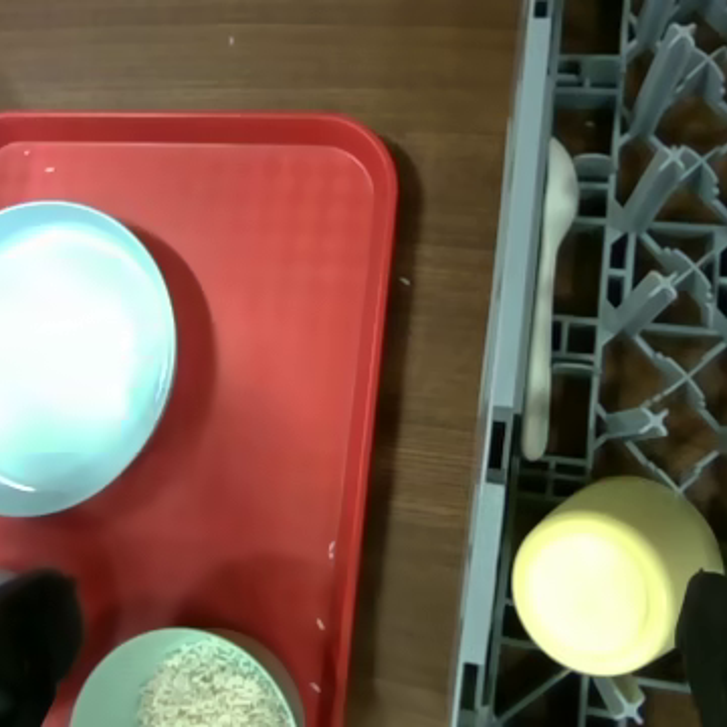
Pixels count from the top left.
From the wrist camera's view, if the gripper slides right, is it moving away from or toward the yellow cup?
toward

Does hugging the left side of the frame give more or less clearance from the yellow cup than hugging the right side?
more

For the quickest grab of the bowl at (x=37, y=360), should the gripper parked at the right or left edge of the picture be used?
left

